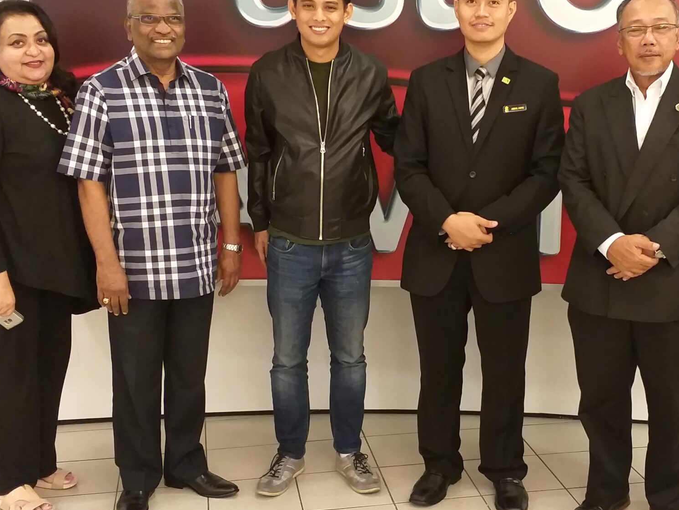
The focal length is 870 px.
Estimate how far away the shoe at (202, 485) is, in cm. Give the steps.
Edges: (167, 476), (235, 495)
Actual size across the line of sight ≈ 24.2 cm
Apparent size = √((235 - 167)² + (495 - 476)²) = 71 px
Depth = focal length × actual size / apparent size = 870 × 24.2 / 71 = 296.5 cm
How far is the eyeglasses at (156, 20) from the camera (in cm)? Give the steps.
Edges: (129, 18), (184, 20)
Actual size across the line of sight ≈ 16.5 cm
Apparent size = √((184 - 129)² + (20 - 18)²) = 55 px
Depth = focal length × actual size / apparent size = 870 × 16.5 / 55 = 261.0 cm
